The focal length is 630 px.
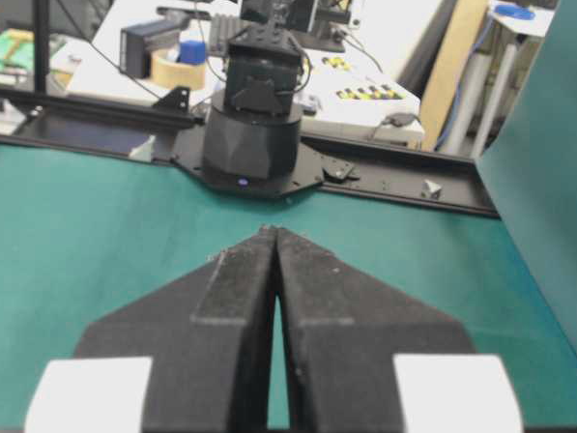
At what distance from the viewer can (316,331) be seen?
0.268 feet

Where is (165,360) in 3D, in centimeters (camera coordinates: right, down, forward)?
(-1.7, 1.9, 8.4)

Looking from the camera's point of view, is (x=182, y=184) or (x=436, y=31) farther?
(x=436, y=31)

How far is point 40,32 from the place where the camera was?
888 mm

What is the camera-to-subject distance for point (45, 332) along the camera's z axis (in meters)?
0.52

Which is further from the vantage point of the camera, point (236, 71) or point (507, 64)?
point (507, 64)

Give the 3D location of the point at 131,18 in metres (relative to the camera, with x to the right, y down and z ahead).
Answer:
(-0.363, -0.459, 1.455)

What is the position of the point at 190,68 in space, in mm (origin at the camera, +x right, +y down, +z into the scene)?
(-172, -262, 1108)

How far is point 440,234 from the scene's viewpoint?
78.0 cm

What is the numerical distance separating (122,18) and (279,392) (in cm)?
116.7

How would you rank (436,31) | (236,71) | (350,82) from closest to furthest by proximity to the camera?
(236,71) → (350,82) → (436,31)

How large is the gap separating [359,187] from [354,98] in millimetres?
429

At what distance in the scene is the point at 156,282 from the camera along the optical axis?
0.61 m

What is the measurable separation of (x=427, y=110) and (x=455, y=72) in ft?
0.62

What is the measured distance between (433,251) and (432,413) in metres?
0.68

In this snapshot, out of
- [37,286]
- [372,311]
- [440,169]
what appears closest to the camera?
[372,311]

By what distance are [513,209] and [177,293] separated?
2.362 ft

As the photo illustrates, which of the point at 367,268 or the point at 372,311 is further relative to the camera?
the point at 367,268

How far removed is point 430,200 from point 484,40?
6.579 feet

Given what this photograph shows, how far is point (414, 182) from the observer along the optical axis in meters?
0.91

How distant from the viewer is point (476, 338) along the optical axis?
611 millimetres

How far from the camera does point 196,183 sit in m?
0.79

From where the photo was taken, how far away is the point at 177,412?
7.5 cm
